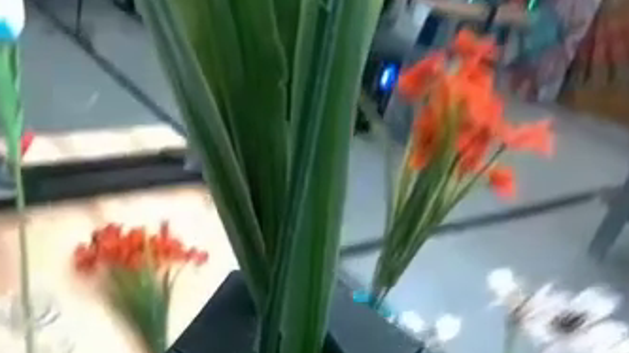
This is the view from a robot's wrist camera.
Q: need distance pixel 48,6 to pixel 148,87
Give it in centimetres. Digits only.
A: 141.4
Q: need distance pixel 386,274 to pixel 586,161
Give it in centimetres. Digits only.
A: 415.6
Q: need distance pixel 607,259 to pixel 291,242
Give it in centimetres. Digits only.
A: 327.8
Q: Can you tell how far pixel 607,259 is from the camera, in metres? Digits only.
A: 3.050
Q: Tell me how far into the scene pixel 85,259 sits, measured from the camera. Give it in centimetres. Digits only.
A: 65.0
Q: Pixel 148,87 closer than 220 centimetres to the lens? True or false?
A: False
